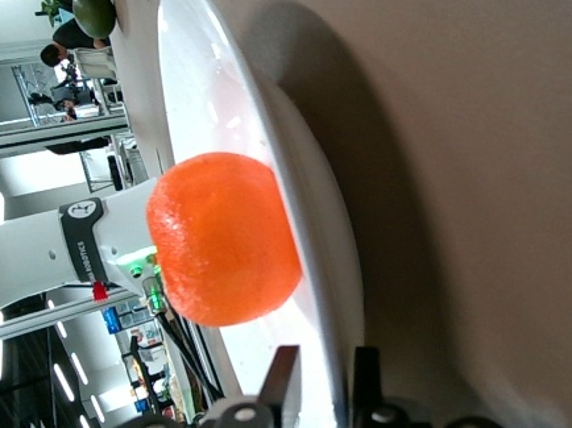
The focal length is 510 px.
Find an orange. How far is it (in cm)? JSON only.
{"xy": [219, 229], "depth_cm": 17.1}
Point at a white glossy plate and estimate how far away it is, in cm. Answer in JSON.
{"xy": [222, 111], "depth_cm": 23.5}
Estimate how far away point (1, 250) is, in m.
0.644
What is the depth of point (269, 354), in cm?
25.5
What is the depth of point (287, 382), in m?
0.136
